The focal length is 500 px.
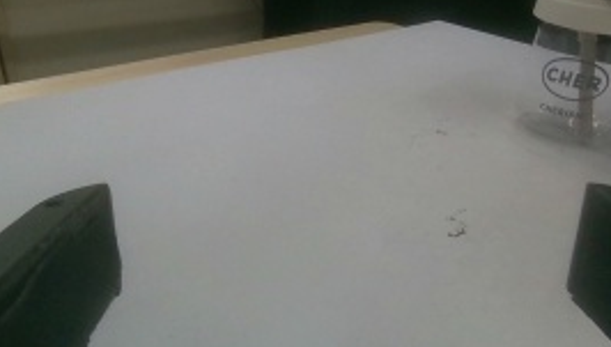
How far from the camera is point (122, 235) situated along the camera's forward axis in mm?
246

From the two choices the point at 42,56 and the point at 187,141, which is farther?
the point at 42,56

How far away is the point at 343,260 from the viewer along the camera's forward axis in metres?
0.240

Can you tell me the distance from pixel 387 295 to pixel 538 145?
0.712 feet

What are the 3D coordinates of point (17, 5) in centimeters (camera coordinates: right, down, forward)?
(-79.7, -46.3, 134.6)

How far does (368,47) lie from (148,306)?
16.63 inches

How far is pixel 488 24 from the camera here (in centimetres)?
90.3

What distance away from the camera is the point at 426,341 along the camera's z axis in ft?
0.661

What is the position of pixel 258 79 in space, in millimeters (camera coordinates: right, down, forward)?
(-43, -84, 446)

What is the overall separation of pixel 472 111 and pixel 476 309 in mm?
239

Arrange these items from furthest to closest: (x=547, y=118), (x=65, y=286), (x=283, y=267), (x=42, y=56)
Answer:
(x=42, y=56) → (x=547, y=118) → (x=283, y=267) → (x=65, y=286)

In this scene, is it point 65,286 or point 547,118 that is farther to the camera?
point 547,118

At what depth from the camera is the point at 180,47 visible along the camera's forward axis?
177.0 cm

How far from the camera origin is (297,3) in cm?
145.6

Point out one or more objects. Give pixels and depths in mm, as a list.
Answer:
- jar (591, 58): 343 mm

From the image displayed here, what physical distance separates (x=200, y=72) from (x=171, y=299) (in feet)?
0.933

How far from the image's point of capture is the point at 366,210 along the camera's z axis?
0.920 ft

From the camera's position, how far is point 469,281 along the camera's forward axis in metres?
0.235
